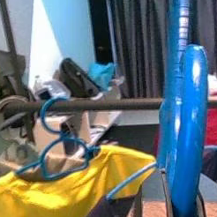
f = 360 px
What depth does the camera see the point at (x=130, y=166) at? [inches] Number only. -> 23.0
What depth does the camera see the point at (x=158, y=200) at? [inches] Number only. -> 3.3
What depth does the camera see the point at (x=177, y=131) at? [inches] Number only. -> 3.5
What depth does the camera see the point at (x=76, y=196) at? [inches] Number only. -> 21.8
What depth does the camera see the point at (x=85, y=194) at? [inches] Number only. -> 22.1
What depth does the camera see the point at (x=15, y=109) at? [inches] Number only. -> 21.6
